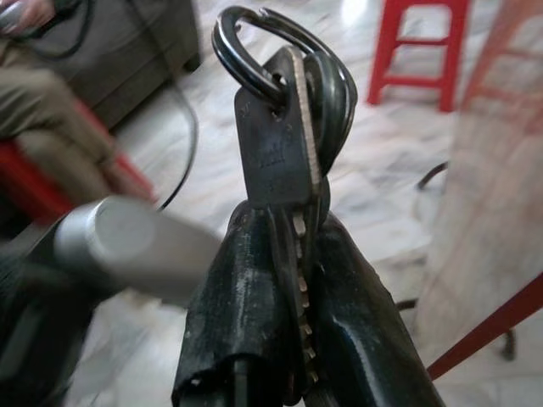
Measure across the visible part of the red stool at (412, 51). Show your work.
Actual size: about 25.8 cm
Endpoints: (377, 46), (459, 58)
Size in pixels = sqrt((459 - 377)^2 + (58 - 46)^2) = 83 px
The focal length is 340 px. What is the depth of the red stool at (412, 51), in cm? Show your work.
Depth = focal length * actual size / size in pixels = 340 * 25.8 / 83 = 105.7 cm
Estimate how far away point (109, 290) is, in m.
0.30
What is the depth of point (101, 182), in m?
0.98
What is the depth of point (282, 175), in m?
0.07
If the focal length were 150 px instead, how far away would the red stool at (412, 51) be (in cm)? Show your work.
Depth = focal length * actual size / size in pixels = 150 * 25.8 / 83 = 46.6 cm
